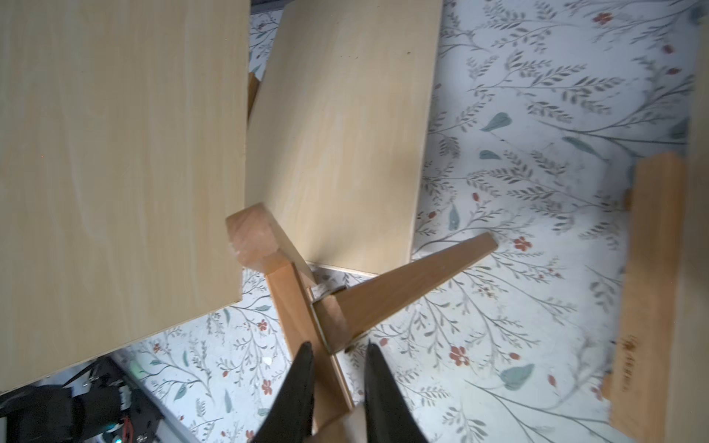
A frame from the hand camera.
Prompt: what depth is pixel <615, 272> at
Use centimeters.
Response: 22.2 centimeters

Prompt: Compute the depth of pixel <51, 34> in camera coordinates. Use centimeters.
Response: 13.1 centimeters

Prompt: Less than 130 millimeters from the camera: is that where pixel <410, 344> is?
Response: Nope

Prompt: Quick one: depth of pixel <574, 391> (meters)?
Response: 0.220 meters

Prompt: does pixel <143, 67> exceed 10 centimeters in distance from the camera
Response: Yep

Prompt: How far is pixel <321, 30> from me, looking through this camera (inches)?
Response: 15.0 inches

